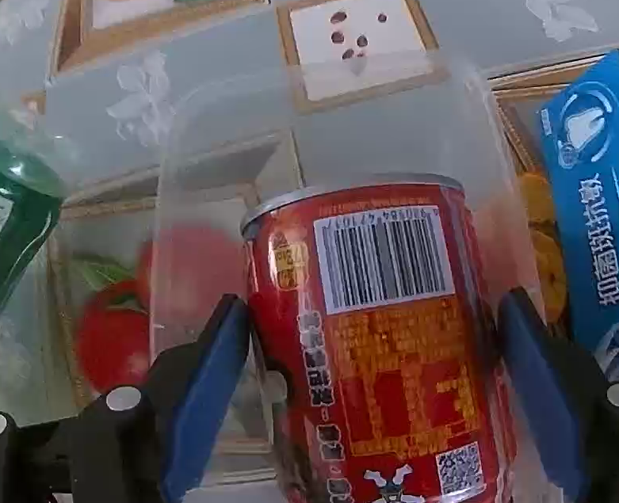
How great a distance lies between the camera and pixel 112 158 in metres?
0.215

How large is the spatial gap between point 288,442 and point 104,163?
166mm

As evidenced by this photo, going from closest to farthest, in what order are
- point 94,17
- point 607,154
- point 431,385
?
1. point 431,385
2. point 607,154
3. point 94,17

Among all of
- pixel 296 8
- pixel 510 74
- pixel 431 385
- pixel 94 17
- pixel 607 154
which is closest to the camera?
pixel 431 385

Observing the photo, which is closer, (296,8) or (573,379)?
(573,379)

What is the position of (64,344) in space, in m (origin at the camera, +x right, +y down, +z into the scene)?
(-0.109, 0.044, 0.196)

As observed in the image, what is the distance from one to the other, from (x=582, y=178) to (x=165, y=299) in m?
0.161

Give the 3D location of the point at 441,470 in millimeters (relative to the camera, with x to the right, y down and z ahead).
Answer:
(26, 47, 93)

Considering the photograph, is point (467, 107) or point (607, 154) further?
point (467, 107)

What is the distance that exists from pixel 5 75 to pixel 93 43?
0.235ft

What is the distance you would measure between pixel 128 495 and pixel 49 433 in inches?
1.08

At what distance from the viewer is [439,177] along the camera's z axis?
106mm

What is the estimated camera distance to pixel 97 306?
0.197 m

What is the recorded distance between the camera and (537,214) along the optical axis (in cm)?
16.3

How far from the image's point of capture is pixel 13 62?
252 millimetres

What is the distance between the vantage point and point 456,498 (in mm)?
92

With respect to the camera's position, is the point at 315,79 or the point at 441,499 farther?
the point at 315,79

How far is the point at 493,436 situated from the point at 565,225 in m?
0.084

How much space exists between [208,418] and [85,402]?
127 millimetres

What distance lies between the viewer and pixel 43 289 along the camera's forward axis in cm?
20.5

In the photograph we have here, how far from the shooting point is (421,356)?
0.313ft

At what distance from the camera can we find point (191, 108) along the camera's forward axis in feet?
0.697

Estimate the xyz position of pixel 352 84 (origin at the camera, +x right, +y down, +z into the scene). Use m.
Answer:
(0.018, -0.071, 0.199)
